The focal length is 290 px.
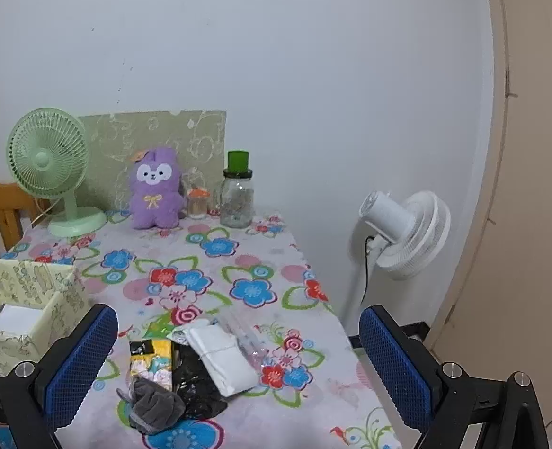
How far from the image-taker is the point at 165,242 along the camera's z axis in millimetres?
620

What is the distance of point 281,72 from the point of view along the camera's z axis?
73.2cm

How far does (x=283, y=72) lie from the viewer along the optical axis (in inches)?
28.87

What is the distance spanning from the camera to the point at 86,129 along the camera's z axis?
2.165 ft

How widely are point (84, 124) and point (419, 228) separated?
38.82 inches

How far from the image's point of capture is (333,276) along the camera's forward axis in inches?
41.21

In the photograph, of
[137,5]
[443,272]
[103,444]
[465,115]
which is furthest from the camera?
[443,272]

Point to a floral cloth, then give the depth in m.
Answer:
(240,258), 0.589 m

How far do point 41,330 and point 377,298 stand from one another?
3.861 feet

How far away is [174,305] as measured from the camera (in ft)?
1.419

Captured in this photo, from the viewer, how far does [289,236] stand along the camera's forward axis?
709 millimetres

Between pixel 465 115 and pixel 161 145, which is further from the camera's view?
pixel 465 115

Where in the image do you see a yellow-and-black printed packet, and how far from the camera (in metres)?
[150, 361], 0.276 metres

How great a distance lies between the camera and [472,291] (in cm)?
105.7

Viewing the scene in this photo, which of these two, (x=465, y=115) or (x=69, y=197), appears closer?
(x=69, y=197)

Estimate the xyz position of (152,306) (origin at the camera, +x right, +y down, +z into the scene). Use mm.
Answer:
(-194, 132, 421)

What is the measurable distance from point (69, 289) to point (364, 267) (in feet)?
3.200

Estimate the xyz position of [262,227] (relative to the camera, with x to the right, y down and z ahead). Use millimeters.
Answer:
(-35, 8, 740)

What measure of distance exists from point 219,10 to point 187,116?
1.052ft

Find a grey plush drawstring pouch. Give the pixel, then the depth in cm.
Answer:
(155,408), 22.2 cm
